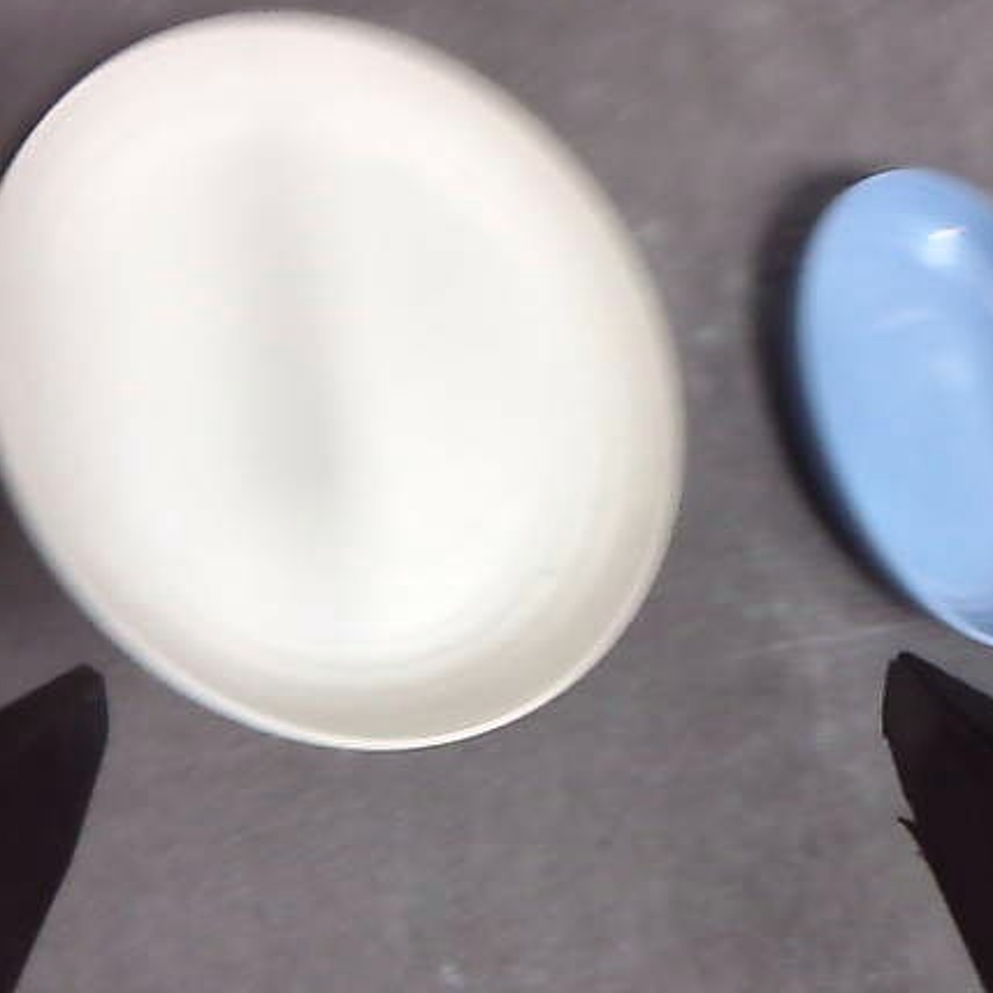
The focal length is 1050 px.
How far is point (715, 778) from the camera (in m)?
0.339
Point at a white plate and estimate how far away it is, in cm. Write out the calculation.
Location: (325, 353)
Endpoints: (155, 38), (498, 723)
Span in pixels = √((498 − 155)² + (723 − 38)²) = 766 px
Actual span ≈ 19.9 cm
Distance from the camera = focal length × actual span ÷ span in pixels = 1050 × 19.9 ÷ 766 = 27.3 cm
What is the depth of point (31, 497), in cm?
23.1
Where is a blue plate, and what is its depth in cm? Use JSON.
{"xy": [950, 367], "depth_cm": 45.9}
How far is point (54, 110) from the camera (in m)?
0.250
